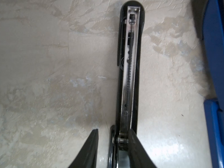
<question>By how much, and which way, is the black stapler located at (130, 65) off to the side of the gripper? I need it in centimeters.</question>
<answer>It's 2.2 cm right.</answer>
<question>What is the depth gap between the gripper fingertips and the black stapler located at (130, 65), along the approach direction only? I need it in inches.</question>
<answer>1.6 in in the pointing direction.</answer>
